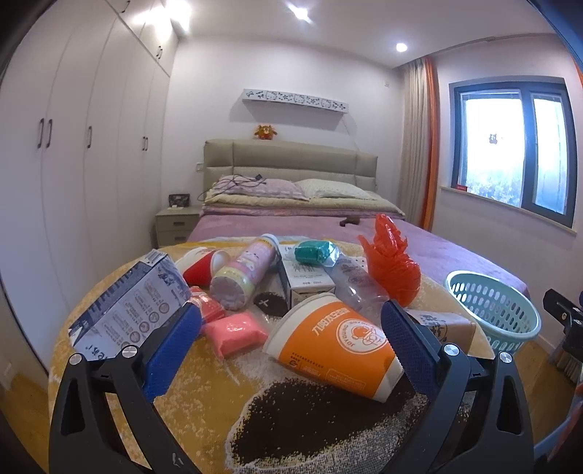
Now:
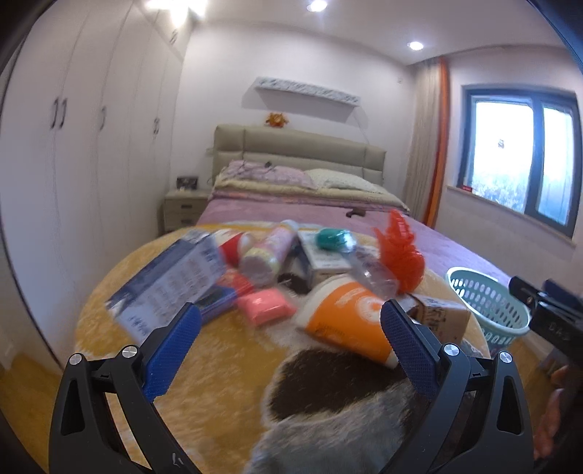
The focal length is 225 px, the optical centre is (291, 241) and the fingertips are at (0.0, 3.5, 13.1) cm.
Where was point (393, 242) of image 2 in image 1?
[382, 252]
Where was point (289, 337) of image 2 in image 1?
[262, 368]
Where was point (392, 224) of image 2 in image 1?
[380, 232]
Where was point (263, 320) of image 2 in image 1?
[231, 349]
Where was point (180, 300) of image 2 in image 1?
[142, 328]
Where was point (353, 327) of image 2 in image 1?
[332, 357]
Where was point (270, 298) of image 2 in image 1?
[241, 323]
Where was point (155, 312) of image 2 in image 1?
[115, 341]
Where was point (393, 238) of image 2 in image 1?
[381, 248]
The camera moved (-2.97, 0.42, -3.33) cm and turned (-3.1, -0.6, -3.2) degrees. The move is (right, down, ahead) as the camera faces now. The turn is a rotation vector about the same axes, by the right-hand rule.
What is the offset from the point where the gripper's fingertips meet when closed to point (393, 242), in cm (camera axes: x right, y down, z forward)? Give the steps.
In image 1: (382, 252)
Lens distortion: too large to triangulate
Depth by eye ≈ 28.2 cm
Right of the camera ≈ 13.7 cm
Down from the camera ≈ 0.2 cm
Offset = (right, down, depth) - fingertips = (13.7, 0.2, 28.2) - (0.0, 3.5, 13.1) = (13.7, -3.3, 15.1) cm
Between the fingers? no
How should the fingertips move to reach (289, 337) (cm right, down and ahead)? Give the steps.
In image 1: (262, 368)
Lens distortion: too large to triangulate
Depth by eye ≈ 22.4 cm
Right of the camera ≈ -0.2 cm
Down from the camera ≈ 10.2 cm
Offset = (right, down, depth) - fingertips = (-0.2, 10.2, 22.4) - (0.0, 3.5, 13.1) = (-0.2, 6.7, 9.3) cm
Between the fingers? no
